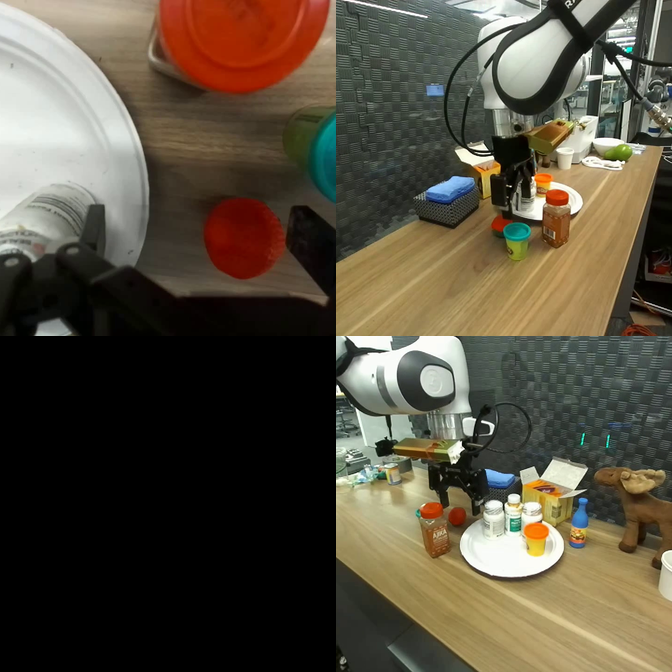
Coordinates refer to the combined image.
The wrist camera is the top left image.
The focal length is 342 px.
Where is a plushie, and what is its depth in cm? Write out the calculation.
Pixel: (243, 237)
Edge pixels: (213, 264), (271, 211)
Size in the image = √((271 - 213)² + (264 - 211)²) = 79 px
Physical size ≈ 4.3 cm
Distance from the camera = focal length · physical size / size in the image = 342 · 4.3 / 79 = 18.6 cm
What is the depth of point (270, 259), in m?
0.18
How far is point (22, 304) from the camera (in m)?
0.10
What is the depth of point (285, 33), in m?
0.09
